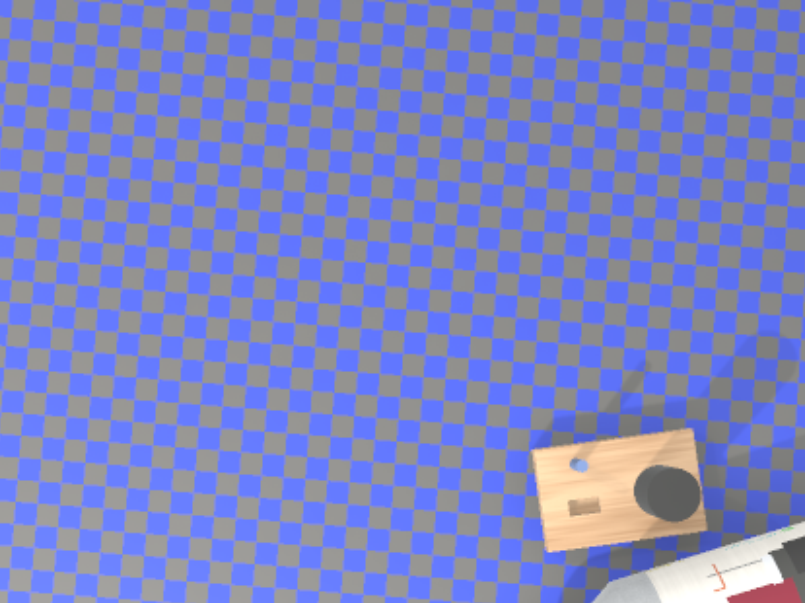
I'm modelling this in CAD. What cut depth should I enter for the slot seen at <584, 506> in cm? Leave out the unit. 0.5
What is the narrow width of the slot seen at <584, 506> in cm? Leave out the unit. 0.8
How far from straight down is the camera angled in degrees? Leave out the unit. 4
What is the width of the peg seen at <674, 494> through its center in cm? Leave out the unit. 2.7
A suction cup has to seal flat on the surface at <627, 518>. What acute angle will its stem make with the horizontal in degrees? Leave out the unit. 90
